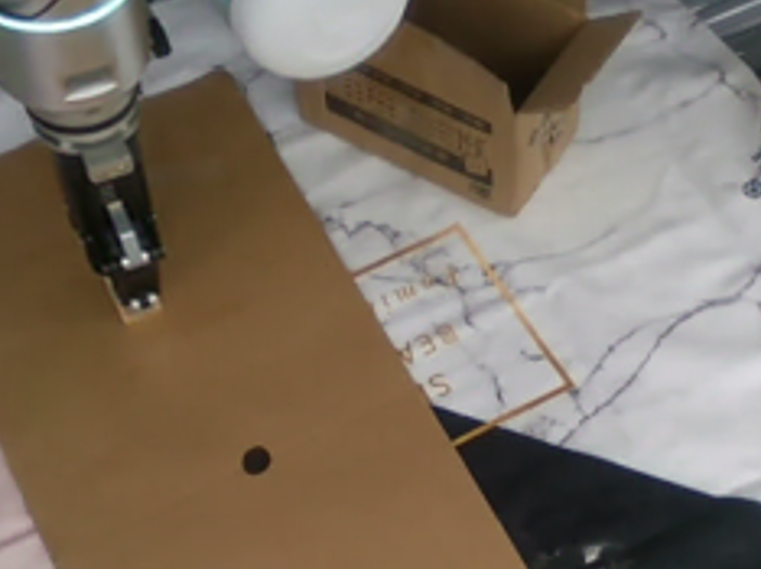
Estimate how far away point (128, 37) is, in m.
0.872
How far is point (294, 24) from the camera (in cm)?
76.1
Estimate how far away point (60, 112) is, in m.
0.890
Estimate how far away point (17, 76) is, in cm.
87.0
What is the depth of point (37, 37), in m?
0.839
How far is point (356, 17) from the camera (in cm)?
77.8
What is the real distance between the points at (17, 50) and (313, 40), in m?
0.195
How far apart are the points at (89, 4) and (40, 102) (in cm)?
8.4
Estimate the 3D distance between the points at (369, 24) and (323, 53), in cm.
2.8
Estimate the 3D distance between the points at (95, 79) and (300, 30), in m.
0.173
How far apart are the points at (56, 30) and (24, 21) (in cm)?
1.8
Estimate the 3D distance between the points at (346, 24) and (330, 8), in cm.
1.8
